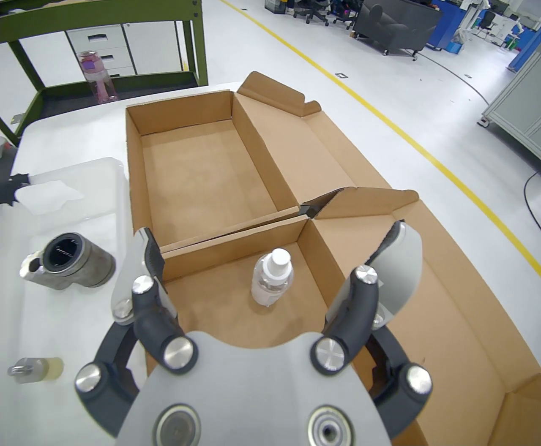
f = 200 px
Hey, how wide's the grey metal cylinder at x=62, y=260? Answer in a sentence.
I'd put it at 5.4 cm.
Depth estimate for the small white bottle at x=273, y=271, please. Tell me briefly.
17.3 cm.
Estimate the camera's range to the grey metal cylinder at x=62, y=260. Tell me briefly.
23.9 cm or so.
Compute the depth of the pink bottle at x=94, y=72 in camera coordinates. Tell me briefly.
Depth: 62.8 cm.
